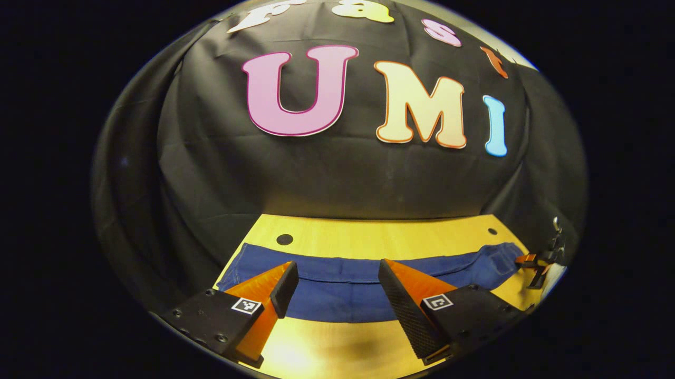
Can you tell how far the wooden table seen at [379, 240] is from the camera in cm?
41.9
distance pixel [435, 168] and the wooden table seen at [379, 240]
Answer in cm.
26.1
Measured from the camera, is pixel [367, 144] farther than the jeans seen at [363, 276]?
Yes.
Along the viewing direction, how far away is pixel [435, 168] in cm?
38.2
